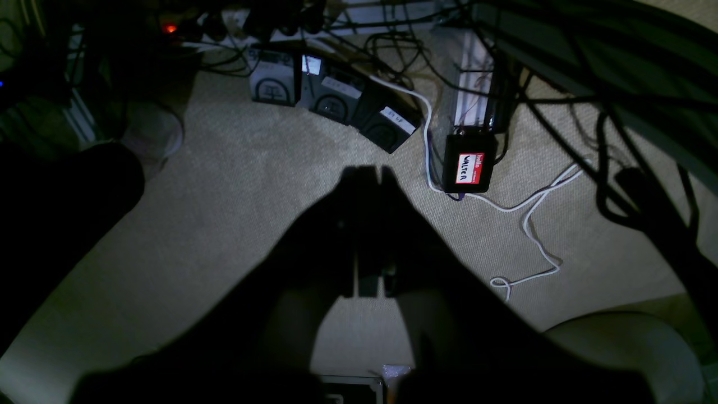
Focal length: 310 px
The image puts pixel (399, 145) at a depth of 57.0 cm.
The camera is separated from pixel (427, 203) by 68.4 cm.
In this image, the depth of pixel (369, 159) is roughly 60.6 cm.
With pixel (482, 106) set to zero depth, pixel (552, 170) sits at 12.2 cm.
Pixel (304, 102) is at a depth of 54.1 cm.
From pixel (427, 203) to pixel (399, 145) it is 17.4 cm.
The scene depth at pixel (583, 188) is 63.4 cm.
